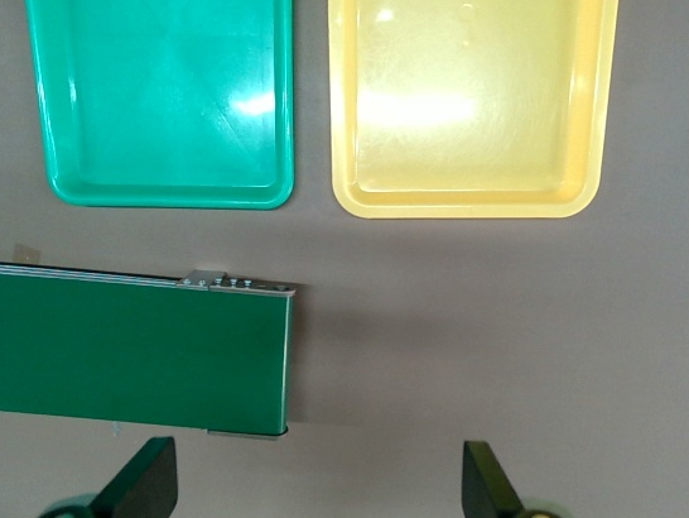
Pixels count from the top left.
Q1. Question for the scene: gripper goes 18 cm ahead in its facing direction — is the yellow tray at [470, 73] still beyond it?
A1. yes

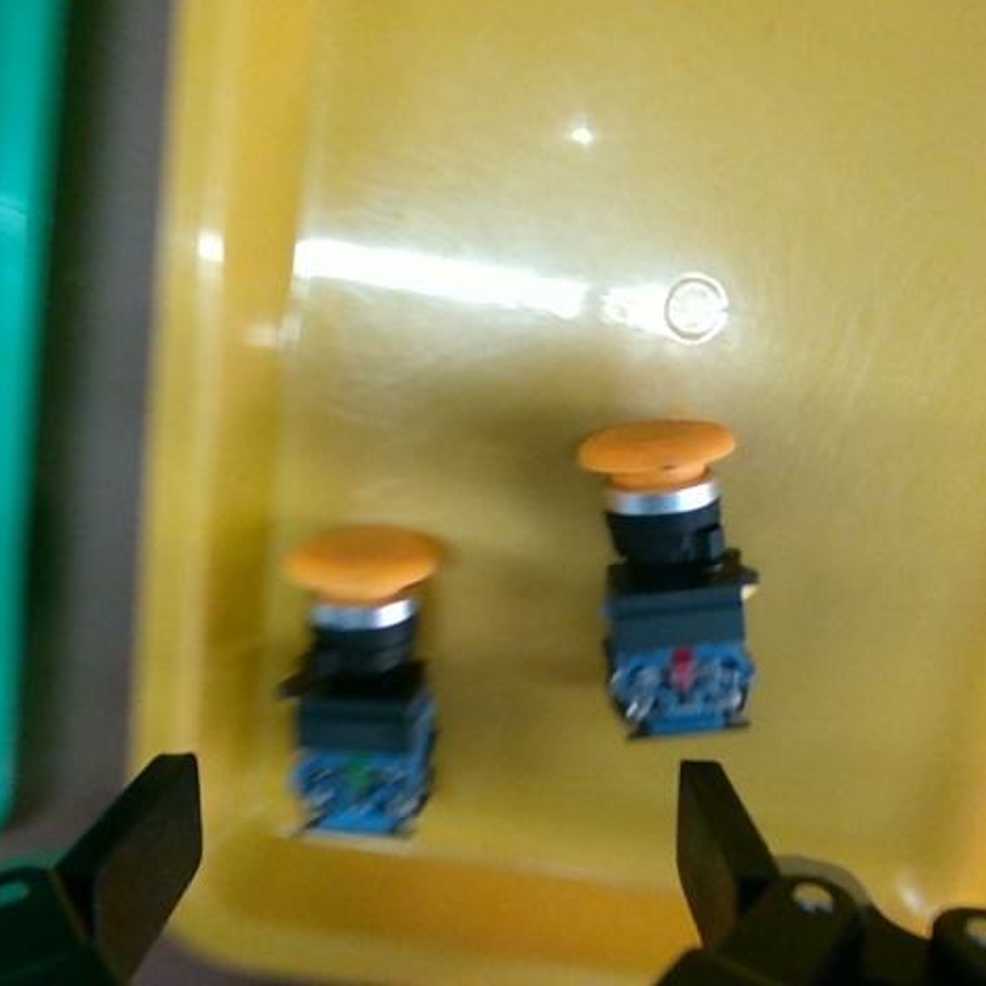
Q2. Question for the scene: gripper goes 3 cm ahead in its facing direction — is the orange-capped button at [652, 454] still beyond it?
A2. yes

